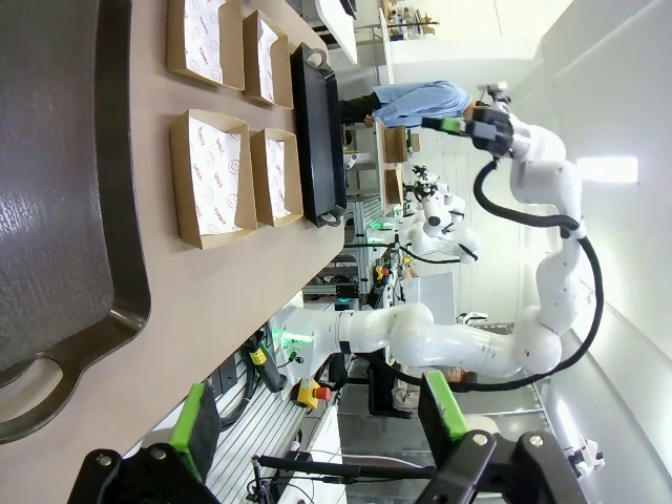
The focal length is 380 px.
1. Kindly provide the distance between the brown tray at (63, 209) and the surface at (182, 390). Don't guess: give 'absent' if it isn't shown.
approx. 22.7 centimeters
